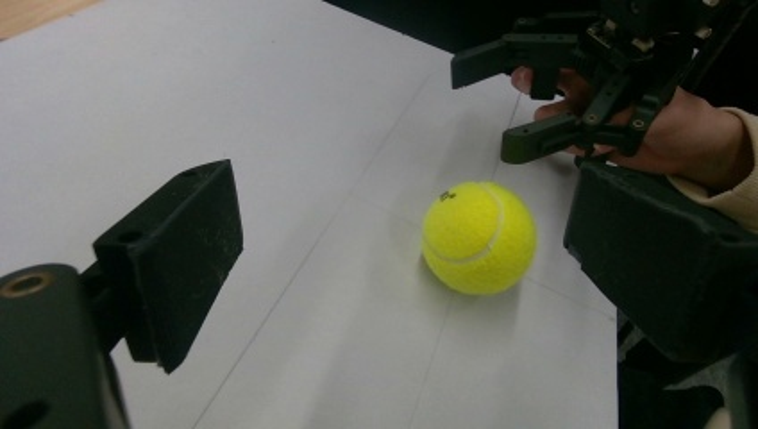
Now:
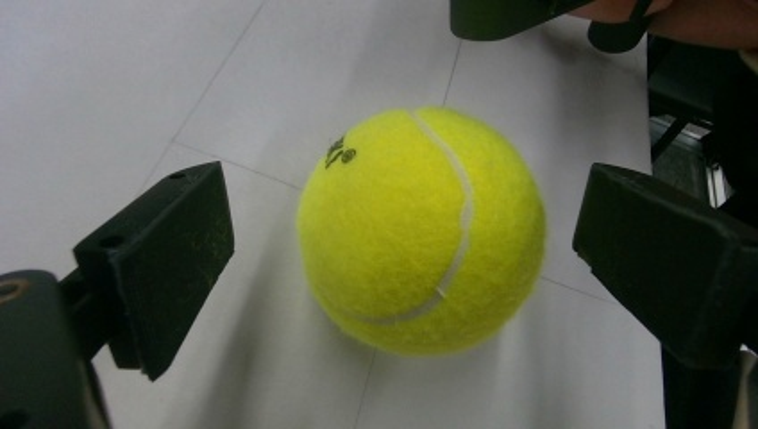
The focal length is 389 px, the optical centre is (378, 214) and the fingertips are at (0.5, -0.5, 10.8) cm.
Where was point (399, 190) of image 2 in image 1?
[474, 206]
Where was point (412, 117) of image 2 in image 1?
[479, 183]
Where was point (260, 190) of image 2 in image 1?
[392, 223]
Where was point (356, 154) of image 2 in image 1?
[456, 195]
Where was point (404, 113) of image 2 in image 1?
[475, 182]
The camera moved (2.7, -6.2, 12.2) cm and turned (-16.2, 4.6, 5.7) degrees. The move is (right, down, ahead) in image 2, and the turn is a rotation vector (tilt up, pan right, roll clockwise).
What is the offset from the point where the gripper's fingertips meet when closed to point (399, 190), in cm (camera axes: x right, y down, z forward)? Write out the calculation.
Match in image 1: (474, 206)
Lens distortion: small
Corrected for the turn = (474, 206) rotated by (16.2, -4.6, -5.7) degrees = (438, 85)
Disparity in y = 85 - 190 = -105 px
Pixels from centre = 85 - 214 = -129 px
Depth = (focal length * move down - pixels from centre * move ahead) / disparity = (389 * (-6.2) - (-129) * 12.2) / (-105) = (-2411.8 - (-1573.8)) / (-105) = -838 / (-105) = 8.0 cm
Right of the camera = (x - centre x) * depth / focal length = (399 - 378) * 8.0 / 389 = 0.4 cm
Down from the camera = (y - centre y) * depth / focal length = (190 - 214) * 8.0 / 389 = -0.5 cm
From the fingertips = (right, down, depth) - fingertips = (0.4, -0.5, 8.0) - (0.5, -0.5, 10.8) = (-0.1, 0.0, -2.8) cm
If I closed now, would that point be between the fingertips? maybe
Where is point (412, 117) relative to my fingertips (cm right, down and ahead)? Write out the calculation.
Match in image 1: (479, 183)
Lens distortion: small
Corrected for the turn = (479, 183) rotated by (16.2, -4.6, -5.7) degrees = (442, 59)
Disparity in y = 59 - 117 = -58 px
Pixels from centre = 59 - 214 = -155 px
Depth = (focal length * move down - pixels from centre * move ahead) / disparity = (389 * (-6.2) - (-155) * 12.2) / (-58) = (-2411.8 - (-1891)) / (-58) = -520.8 / (-58) = 9.0 cm
Right of the camera = (x - centre x) * depth / focal length = (412 - 378) * 9.0 / 389 = 0.8 cm
Down from the camera = (y - centre y) * depth / focal length = (117 - 214) * 9.0 / 389 = -2.2 cm
From the fingertips = (right, down, depth) - fingertips = (0.8, -2.2, 9.0) - (0.5, -0.5, 10.8) = (0.3, -1.7, -1.8) cm
If I closed now, would that point be between the fingertips? no
